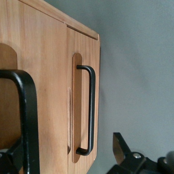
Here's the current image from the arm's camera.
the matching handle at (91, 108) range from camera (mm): 242
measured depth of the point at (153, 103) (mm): 323
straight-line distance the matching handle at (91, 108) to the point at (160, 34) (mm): 215
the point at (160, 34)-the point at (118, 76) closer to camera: point at (160, 34)
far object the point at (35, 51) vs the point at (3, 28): point at (35, 51)
